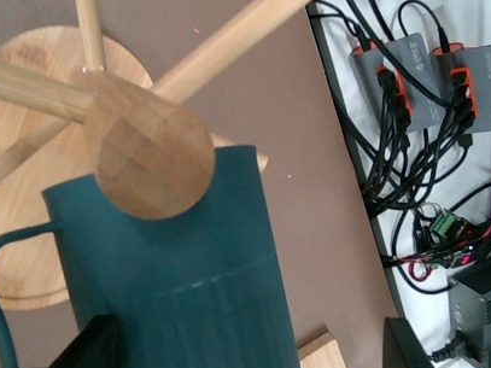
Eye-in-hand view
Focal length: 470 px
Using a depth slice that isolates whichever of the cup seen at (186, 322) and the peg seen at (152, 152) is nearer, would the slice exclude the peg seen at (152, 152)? No.
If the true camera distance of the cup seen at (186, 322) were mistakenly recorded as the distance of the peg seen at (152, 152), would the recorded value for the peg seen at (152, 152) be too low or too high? Too high.
